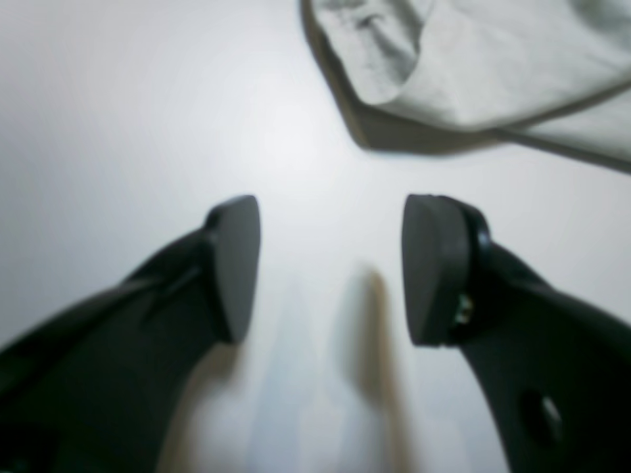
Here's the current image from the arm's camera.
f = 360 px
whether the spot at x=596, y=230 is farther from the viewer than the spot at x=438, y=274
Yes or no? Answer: yes
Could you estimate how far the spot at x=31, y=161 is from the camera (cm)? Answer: 14.5 centimeters
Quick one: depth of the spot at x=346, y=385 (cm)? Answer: 14.4 centimeters
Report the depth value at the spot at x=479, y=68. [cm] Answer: 15.6 centimeters
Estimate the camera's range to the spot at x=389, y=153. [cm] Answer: 16.0 centimeters
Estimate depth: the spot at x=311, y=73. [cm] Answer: 16.1 centimeters
